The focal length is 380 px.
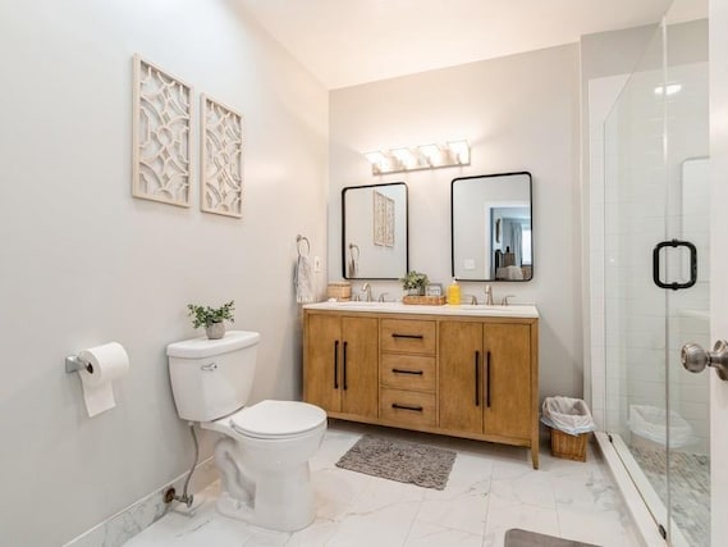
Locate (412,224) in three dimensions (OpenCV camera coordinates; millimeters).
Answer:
(375, -371, 2870)

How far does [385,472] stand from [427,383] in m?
0.53

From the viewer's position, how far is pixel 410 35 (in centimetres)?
239

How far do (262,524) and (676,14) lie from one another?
2.84m

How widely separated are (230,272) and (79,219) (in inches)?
30.4

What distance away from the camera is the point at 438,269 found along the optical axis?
2781 mm

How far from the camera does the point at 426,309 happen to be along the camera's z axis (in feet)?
7.62

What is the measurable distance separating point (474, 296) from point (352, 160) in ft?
4.76

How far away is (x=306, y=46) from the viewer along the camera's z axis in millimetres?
2553

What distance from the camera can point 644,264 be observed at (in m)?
1.95

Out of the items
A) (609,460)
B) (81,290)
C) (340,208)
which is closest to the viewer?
(81,290)

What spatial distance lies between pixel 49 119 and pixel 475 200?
7.54 ft

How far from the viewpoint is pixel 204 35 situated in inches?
76.2

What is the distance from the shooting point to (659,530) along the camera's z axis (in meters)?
1.40

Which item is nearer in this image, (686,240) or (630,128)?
(686,240)

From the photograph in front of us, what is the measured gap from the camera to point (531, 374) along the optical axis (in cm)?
201

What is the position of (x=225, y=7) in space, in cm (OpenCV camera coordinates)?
(-74, -144, 208)

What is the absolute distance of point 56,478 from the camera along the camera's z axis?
52.9 inches

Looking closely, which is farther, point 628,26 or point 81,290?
point 628,26

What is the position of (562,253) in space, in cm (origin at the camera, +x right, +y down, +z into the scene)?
(133, -14, 248)

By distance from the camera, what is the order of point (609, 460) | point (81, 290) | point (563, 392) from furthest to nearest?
point (563, 392) > point (609, 460) > point (81, 290)

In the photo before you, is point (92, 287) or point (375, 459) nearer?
point (92, 287)

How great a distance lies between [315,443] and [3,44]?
174cm
